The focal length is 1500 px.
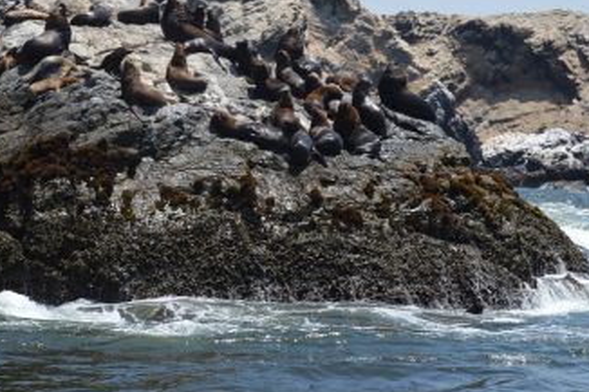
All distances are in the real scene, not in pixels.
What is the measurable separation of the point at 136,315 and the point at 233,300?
51.3 inches

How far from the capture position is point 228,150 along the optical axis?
15928 millimetres

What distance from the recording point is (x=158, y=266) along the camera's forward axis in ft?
48.8

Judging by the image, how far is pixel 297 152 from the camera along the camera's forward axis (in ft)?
52.3

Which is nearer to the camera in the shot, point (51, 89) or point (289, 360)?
point (289, 360)

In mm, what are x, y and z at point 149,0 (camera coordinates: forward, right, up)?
(22122, -2144, 2883)

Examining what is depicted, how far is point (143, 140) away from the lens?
1588 cm

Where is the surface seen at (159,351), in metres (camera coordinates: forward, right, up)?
(12.15, -1.09, -1.26)

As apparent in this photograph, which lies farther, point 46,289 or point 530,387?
point 46,289

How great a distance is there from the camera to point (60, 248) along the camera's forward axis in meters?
14.8

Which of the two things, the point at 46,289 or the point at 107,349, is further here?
the point at 46,289

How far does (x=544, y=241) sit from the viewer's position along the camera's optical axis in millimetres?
16846

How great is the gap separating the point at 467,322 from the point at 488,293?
3.81 feet

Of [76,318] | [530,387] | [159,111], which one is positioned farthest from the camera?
[159,111]

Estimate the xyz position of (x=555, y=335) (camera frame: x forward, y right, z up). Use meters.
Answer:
(14.02, 2.37, -1.27)

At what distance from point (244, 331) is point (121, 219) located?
2.49 m

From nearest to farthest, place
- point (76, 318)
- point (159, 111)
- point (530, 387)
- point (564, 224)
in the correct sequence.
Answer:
point (530, 387) → point (76, 318) → point (159, 111) → point (564, 224)

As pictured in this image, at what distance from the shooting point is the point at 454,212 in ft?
52.4

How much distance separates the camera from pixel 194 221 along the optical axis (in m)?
15.2

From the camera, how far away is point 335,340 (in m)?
12.9

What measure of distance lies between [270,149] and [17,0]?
162 feet

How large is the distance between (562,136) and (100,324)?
66597mm

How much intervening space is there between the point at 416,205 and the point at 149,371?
5.26 meters
